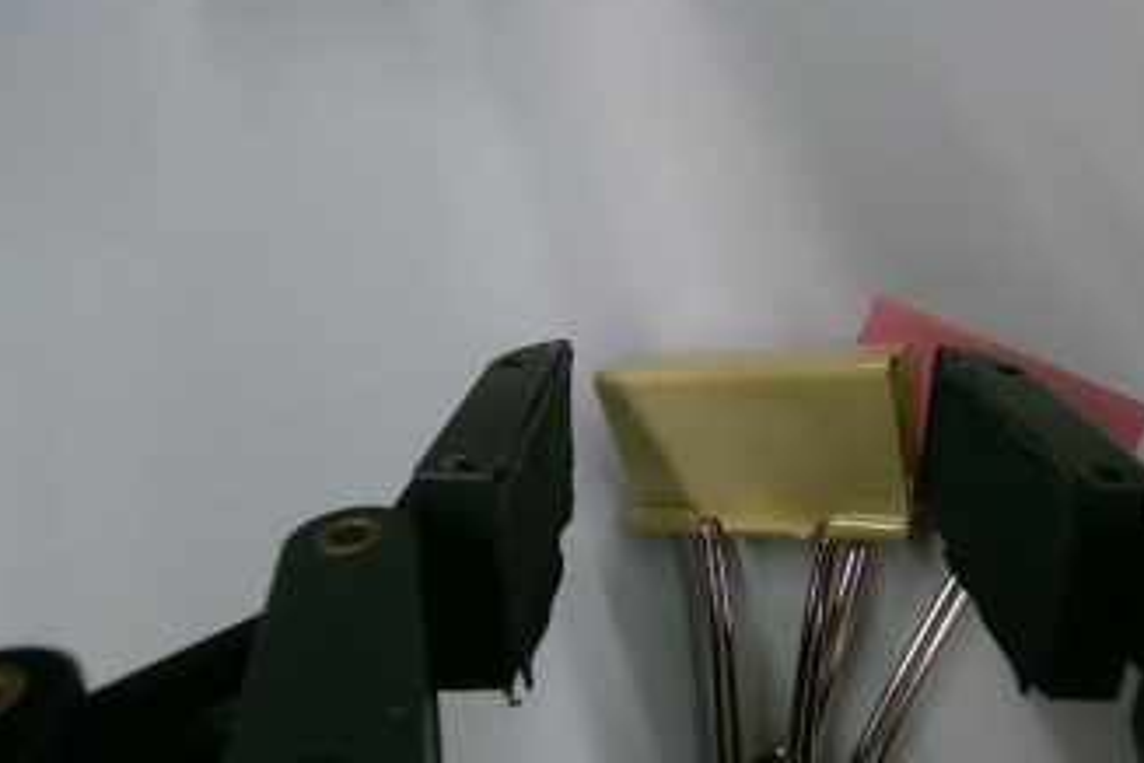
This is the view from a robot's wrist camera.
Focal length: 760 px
Give an estimate of the overall length of the yellow clip at (x=760, y=435).
A: 71 mm
B: 35 mm
C: 50 mm
D: 24 mm
Answer:
B
